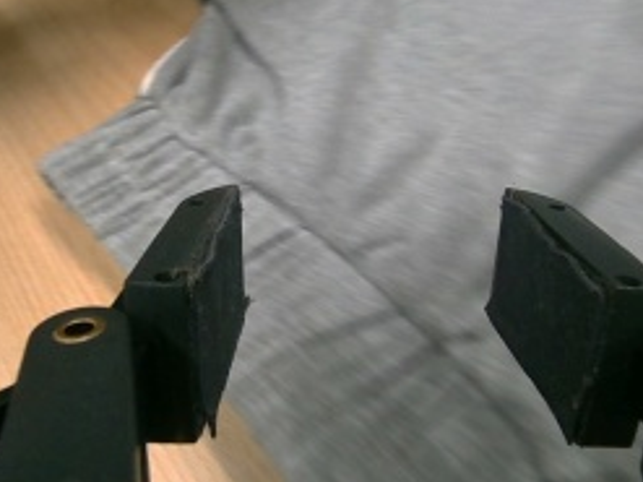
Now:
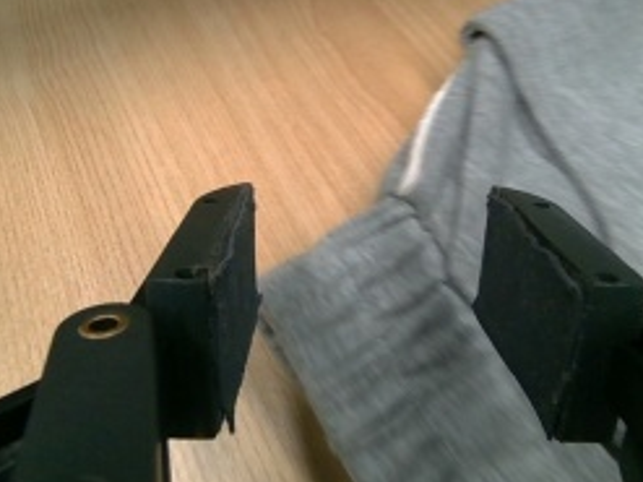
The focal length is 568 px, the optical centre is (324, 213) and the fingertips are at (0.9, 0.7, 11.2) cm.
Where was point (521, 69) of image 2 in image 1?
[234, 11]
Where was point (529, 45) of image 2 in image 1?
out of view
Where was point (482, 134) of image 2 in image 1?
[203, 53]
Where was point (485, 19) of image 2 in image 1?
out of view
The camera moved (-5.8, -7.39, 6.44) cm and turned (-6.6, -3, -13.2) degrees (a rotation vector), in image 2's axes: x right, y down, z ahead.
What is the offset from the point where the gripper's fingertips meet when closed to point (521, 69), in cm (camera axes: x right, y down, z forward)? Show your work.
In image 1: (234, 11)
Lens distortion: small
With the camera's turn undone = (234, 11) rotated by (6.6, 3, 13.2) degrees = (319, -77)
Shift in x = 319 - 521 = -202 px
Pixels from centre = 319 - 324 = -5 px
Depth = (focal length · move right - pixels from centre · move ahead) / shift = (568 · (-5.8) - (-5) · 6.44) / (-202) = (-3294.4 - (-32.2)) / (-202) = -3262.2 / (-202) = 16.1 cm
Right of the camera = (x - centre x) · depth / focal length = (521 - 324) · 16.1 / 568 = 5.6 cm
Down from the camera = (y - centre y) · depth / focal length = (69 - 213) · 16.1 / 568 = -4.1 cm
Offset = (right, down, depth) - fingertips = (5.6, -4.1, 16.1) - (0.9, 0.7, 11.2) = (4.7, -4.8, 4.9) cm
Would the fingertips close on that exact spot? no
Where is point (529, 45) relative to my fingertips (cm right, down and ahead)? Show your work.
In image 1: out of view, so can't triangulate
Depth by eye ≈ 16.0 cm
Right of the camera = (x - centre x) · depth / focal length = (529 - 324) · 16.0 / 568 = 5.8 cm
Down from the camera = (y - centre y) · depth / focal length = (45 - 213) · 16.0 / 568 = -4.7 cm
Offset = (right, down, depth) - fingertips = (5.8, -4.7, 16.0) - (0.9, 0.7, 11.2) = (4.9, -5.4, 4.8) cm
Would the fingertips close on that exact spot? no
